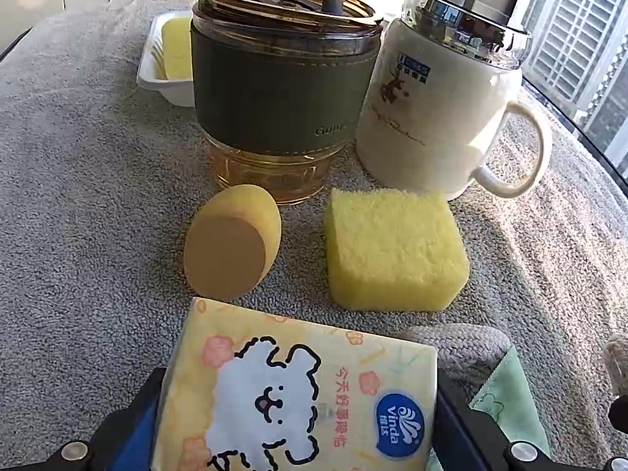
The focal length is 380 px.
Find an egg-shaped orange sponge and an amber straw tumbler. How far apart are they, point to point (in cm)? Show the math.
Egg-shaped orange sponge: pixel (230, 244), depth ≈ 14.7 cm
Amber straw tumbler: pixel (276, 86), depth ≈ 13.6 cm
Offset across the image ≈ 6.5 cm
Depth offset = 14.7 − 13.6 = 1.1 cm
Distance = √(offset across the image² + depth offset²) = √(6.5² + 1.1²) = 6.6 cm
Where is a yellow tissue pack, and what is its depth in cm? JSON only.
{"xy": [295, 405], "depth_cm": 9.4}
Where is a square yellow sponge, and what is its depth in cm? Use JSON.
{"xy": [395, 258], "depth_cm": 15.9}
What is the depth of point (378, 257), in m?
0.158
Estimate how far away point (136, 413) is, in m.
0.085
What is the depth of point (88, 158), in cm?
21.1
